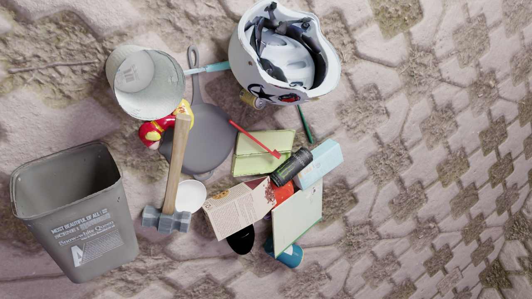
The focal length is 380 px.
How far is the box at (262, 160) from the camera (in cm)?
108.2
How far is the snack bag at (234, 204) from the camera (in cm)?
107.2
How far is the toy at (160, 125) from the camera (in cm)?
87.1
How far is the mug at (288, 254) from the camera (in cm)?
124.6
